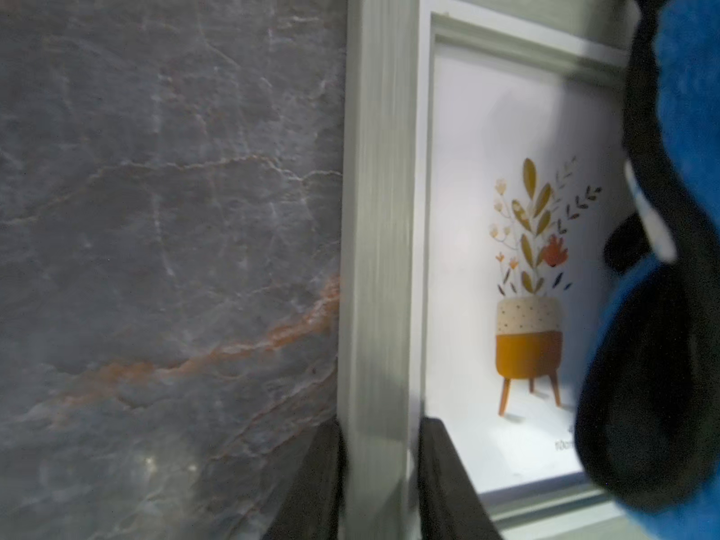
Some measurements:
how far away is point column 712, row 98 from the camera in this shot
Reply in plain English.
In camera coordinates, point column 712, row 98 has a depth of 7.7 cm.
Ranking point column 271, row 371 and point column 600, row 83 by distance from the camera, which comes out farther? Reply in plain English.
Ranking point column 271, row 371 and point column 600, row 83 by depth, the farther comes out as point column 600, row 83.
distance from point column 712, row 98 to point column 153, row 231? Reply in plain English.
The segment joining point column 712, row 98 and point column 153, row 231 has a length of 15.5 cm.
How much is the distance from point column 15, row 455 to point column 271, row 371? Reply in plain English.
Measured point to point, point column 15, row 455 and point column 271, row 371 are 6.4 cm apart.
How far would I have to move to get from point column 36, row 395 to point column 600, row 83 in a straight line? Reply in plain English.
Point column 36, row 395 and point column 600, row 83 are 21.2 cm apart.
